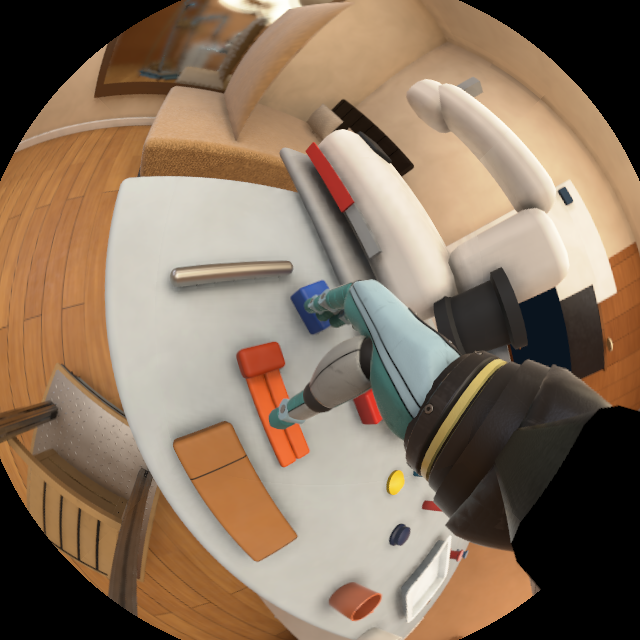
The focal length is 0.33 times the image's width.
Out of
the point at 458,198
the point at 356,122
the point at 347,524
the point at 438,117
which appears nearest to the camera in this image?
the point at 347,524

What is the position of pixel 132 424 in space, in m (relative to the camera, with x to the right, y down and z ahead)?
(-0.166, 0.093, 0.117)

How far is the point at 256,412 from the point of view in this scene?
0.197m

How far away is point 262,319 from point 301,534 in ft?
0.906

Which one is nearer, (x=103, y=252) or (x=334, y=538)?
(x=334, y=538)

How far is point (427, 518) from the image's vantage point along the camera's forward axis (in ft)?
0.968

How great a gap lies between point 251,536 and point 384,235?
1.399 ft

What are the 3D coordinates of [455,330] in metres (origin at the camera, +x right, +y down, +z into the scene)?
(0.184, 0.014, 0.245)

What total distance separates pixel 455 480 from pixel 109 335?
25.5 centimetres

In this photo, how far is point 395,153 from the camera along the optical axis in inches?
48.12

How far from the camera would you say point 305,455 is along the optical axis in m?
0.209

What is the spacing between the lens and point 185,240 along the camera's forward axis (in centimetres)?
20.4

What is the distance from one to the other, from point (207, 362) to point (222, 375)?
20 millimetres

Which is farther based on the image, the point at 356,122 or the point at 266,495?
the point at 356,122

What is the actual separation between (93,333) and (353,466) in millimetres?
1064

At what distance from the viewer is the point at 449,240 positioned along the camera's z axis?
139.2cm

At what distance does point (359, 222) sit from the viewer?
0.323 meters

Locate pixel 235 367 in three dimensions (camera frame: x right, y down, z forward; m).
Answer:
(-0.087, 0.049, 0.200)

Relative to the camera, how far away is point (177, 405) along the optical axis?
15.0 centimetres

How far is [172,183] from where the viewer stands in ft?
0.675

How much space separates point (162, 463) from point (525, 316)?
70.00 inches

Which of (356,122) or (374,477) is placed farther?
(356,122)

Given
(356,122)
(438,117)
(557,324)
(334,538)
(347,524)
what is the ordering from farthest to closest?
(356,122) → (557,324) → (438,117) → (347,524) → (334,538)
